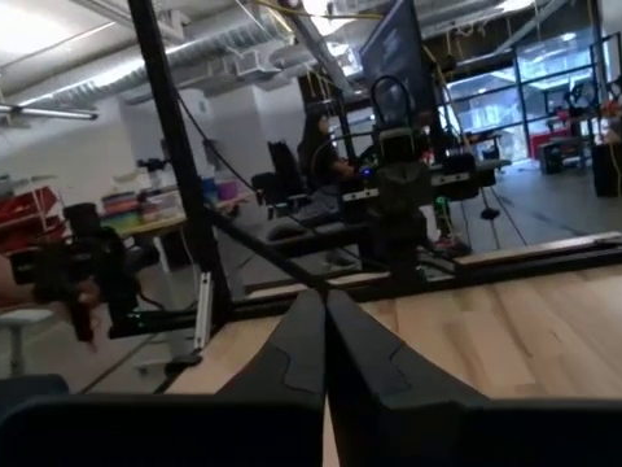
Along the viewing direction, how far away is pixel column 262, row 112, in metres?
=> 4.874 m
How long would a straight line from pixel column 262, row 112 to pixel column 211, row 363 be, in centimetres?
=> 453.4 cm
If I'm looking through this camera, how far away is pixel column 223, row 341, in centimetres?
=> 73.7 cm
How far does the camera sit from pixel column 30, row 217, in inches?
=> 126.1 in
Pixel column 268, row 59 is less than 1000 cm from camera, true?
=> Yes
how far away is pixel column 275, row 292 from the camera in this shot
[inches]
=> 35.7 in
